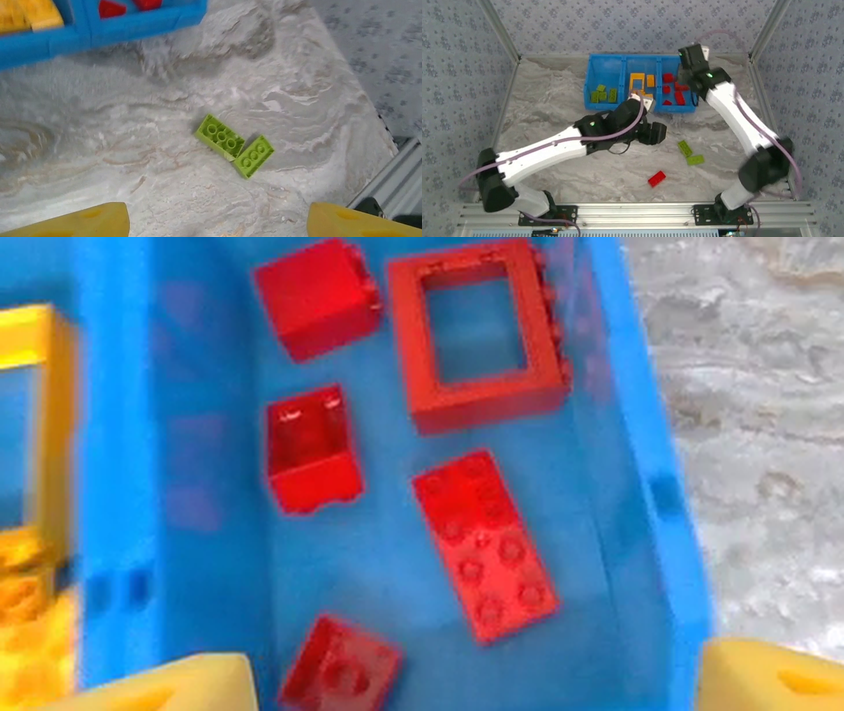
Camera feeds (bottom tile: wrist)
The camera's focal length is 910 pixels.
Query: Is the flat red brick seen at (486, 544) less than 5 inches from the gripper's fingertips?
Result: no
